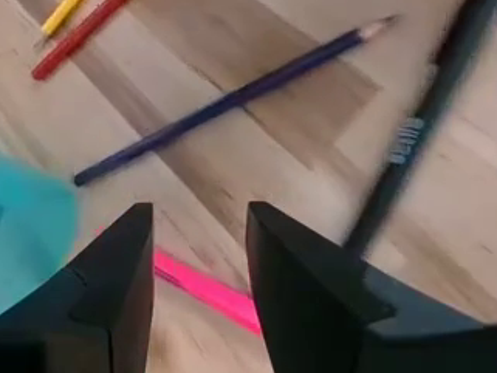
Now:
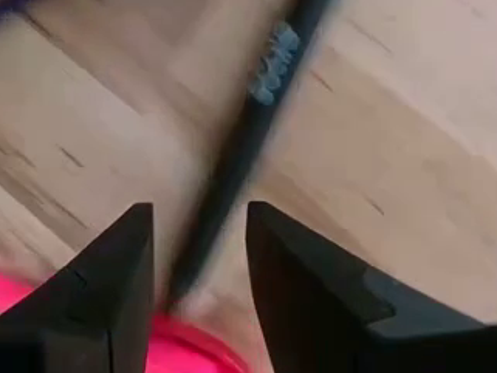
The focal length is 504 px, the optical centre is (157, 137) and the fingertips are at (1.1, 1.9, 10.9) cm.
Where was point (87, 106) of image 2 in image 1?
[278, 166]
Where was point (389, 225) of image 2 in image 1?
[495, 262]
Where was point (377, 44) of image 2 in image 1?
[484, 134]
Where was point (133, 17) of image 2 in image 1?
[313, 111]
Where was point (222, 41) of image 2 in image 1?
[373, 128]
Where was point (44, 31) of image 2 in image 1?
[254, 118]
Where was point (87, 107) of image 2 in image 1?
[278, 167]
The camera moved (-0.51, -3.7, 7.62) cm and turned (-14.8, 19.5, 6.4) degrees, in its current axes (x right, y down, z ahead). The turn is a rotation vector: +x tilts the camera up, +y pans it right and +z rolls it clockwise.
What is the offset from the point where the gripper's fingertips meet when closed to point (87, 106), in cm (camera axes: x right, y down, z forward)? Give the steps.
In image 1: (278, 166)
Lens distortion: small
Without the rotation = (278, 166) rotated by (14.8, -19.5, -6.4) degrees = (99, 30)
Shift in y = 30 - 106 = -76 px
Pixels from centre = 30 - 137 = -107 px
Depth = (focal length · move down - pixels from centre · move ahead) / shift = (504 · (-3.7) - (-107) · 7.62) / (-76) = (-1864.8 - (-815.34)) / (-76) = -1049.46 / (-76) = 13.8 cm
Right of the camera = (x - centre x) · depth / focal length = (87 - 157) · 13.8 / 504 = -1.9 cm
Down from the camera = (y - centre y) · depth / focal length = (106 - 137) · 13.8 / 504 = -0.8 cm
From the fingertips = (right, down, depth) - fingertips = (-1.9, -0.8, 13.8) - (1.1, 1.9, 10.9) = (-3.0, -2.7, 2.9) cm
Between the fingers? no
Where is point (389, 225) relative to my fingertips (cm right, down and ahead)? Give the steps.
In image 1: (495, 262)
Lens distortion: small
Without the rotation = (495, 262) rotated by (14.8, -19.5, -6.4) degrees = (285, 97)
Shift in y = 97 - 225 = -128 px
Pixels from centre = 97 - 137 = -40 px
Depth = (focal length · move down - pixels from centre · move ahead) / shift = (504 · (-3.7) - (-40) · 7.62) / (-128) = (-1864.8 - (-304.8)) / (-128) = -1560 / (-128) = 12.2 cm
Right of the camera = (x - centre x) · depth / focal length = (389 - 157) · 12.2 / 504 = 5.6 cm
Down from the camera = (y - centre y) · depth / focal length = (225 - 137) · 12.2 / 504 = 2.1 cm
From the fingertips = (right, down, depth) - fingertips = (5.6, 2.1, 12.2) - (1.1, 1.9, 10.9) = (4.5, 0.2, 1.3) cm
Between the fingers? maybe
